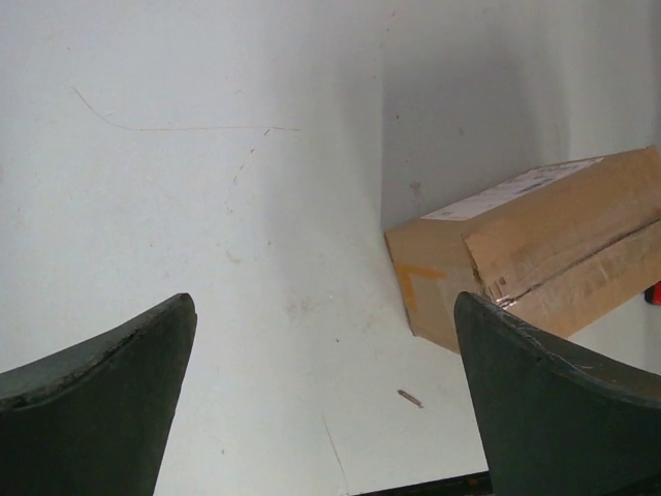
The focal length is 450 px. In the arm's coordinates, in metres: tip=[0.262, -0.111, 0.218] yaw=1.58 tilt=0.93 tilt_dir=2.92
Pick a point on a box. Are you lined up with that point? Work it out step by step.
Box: pixel (558, 243)
Going straight down, the gripper lands at: (249, 274)
Error right in the picture ≈ 0.183 m
Error up in the picture ≈ 0.022 m
Picture right, in the arm's axes = (cos(yaw), sin(yaw)) = (cos(1.58), sin(1.58)) = (-0.009, 1.000)
Picture up, in the arm's axes = (-sin(yaw), cos(yaw)) = (-1.000, -0.009)
Move = error right * picture right + error up * picture up = 0.183 * (-0.009, 1.000) + 0.022 * (-1.000, -0.009) = (-0.024, 0.183) m
Target = tip + move = (0.262, -0.111) + (-0.024, 0.183) = (0.238, 0.072) m
Length of the move = sqrt((-0.024)^2 + 0.183^2) = 0.185 m
Lined up (within 0.02 m)? 0.185 >= 0.02, so no
